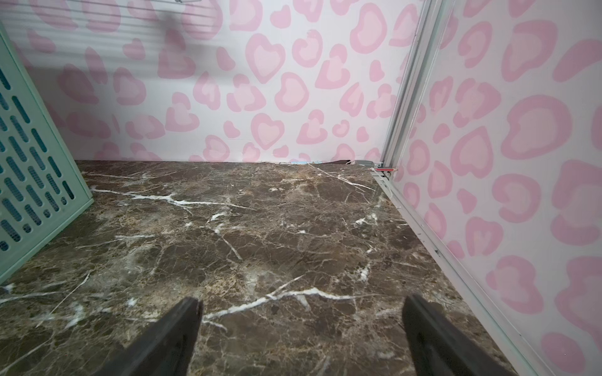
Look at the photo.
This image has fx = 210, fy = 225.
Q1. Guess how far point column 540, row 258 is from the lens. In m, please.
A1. 0.250 m

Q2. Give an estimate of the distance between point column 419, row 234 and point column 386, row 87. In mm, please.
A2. 306 mm

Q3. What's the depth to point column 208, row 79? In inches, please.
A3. 16.2 in

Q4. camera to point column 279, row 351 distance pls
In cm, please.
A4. 18.4 cm

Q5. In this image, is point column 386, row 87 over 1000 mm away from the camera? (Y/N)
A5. N

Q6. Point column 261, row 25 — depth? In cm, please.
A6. 38.1 cm

